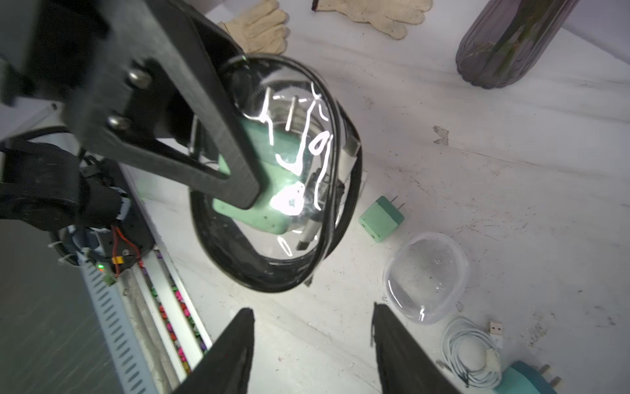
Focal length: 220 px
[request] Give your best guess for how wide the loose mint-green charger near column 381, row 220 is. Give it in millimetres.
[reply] It measures about 48 millimetres.
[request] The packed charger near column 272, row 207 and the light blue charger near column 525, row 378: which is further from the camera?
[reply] The light blue charger is deeper.
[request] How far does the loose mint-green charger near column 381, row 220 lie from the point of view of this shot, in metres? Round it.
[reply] The loose mint-green charger near column 381, row 220 sits about 0.29 metres away.
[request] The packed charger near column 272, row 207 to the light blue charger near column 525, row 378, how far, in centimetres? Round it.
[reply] About 32 centimetres apart.
